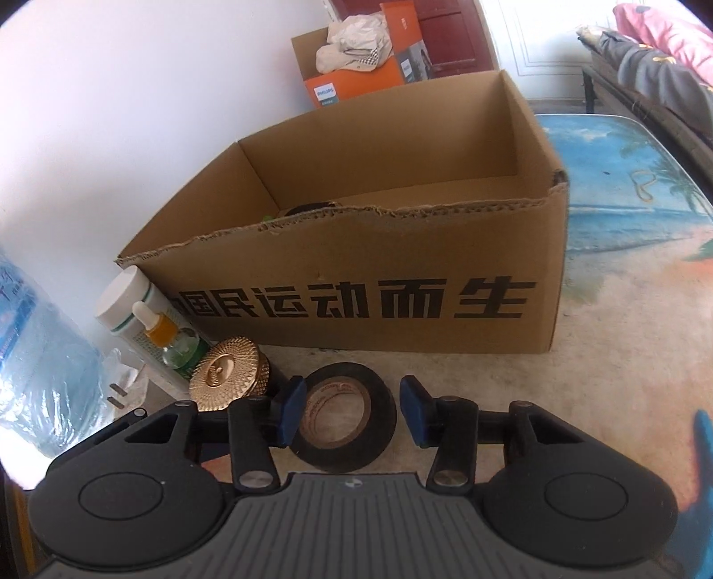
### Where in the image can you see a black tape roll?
(x=384, y=425)

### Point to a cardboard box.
(x=401, y=249)

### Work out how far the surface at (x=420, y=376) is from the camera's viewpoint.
The distance from the camera to the surface at (x=420, y=376) is 189 millimeters.

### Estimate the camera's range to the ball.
This image doesn't seem to have a ball in it.

